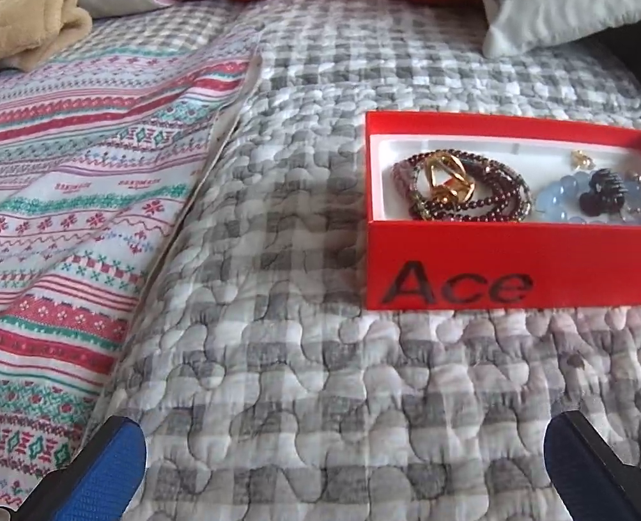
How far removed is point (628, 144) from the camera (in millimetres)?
242

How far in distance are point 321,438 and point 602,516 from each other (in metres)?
0.13

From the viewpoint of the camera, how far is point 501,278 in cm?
20.8

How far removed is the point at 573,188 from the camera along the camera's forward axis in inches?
8.76

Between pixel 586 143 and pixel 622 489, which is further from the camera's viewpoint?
pixel 586 143

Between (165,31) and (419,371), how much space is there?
679mm

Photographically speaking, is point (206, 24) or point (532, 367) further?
point (206, 24)

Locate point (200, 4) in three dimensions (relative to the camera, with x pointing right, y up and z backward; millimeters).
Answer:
(-226, 473, -765)

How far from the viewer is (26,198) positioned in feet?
1.28

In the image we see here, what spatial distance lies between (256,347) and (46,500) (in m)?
0.15

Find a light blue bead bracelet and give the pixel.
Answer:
[558,199]

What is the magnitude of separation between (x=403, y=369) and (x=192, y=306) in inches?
4.51

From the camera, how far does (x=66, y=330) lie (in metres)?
0.29

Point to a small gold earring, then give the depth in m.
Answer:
(580, 158), 0.244 m

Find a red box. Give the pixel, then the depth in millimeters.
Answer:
(539,263), 199 millimeters

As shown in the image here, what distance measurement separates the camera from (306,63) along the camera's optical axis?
470 millimetres

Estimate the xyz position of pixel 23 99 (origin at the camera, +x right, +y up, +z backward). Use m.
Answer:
(-0.412, 0.223, -0.532)

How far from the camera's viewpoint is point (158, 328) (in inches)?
9.50

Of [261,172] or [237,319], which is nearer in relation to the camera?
[237,319]

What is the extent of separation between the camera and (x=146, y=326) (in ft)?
0.84

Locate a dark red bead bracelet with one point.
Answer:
(465,202)
